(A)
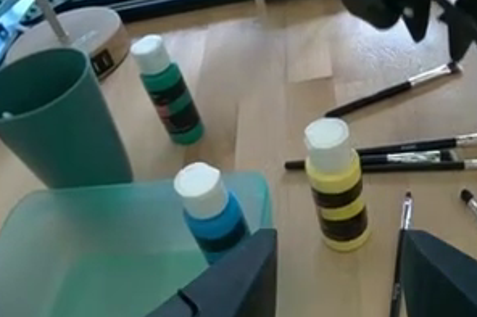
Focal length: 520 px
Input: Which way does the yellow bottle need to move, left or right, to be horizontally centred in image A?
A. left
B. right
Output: A
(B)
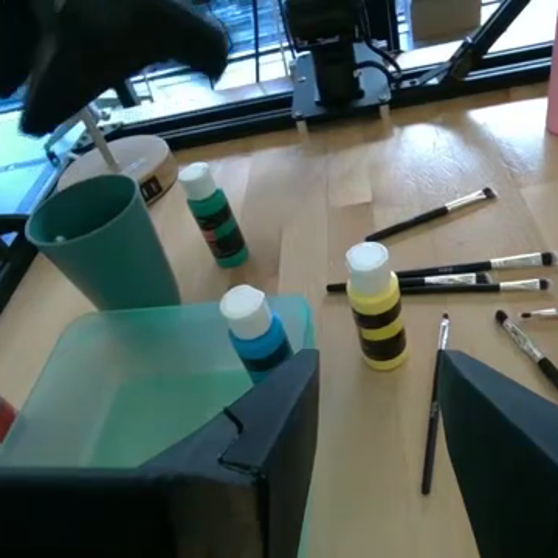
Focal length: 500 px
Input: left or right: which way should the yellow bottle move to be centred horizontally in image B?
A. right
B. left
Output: B
